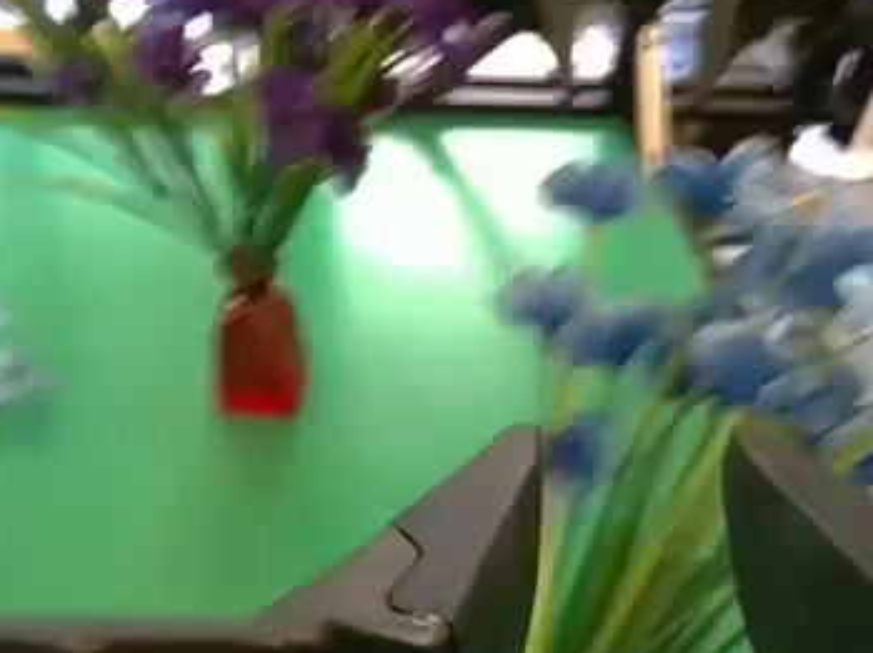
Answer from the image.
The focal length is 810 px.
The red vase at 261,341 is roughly 4.7 centimeters across.
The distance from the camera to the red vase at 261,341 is 49.0 centimeters.
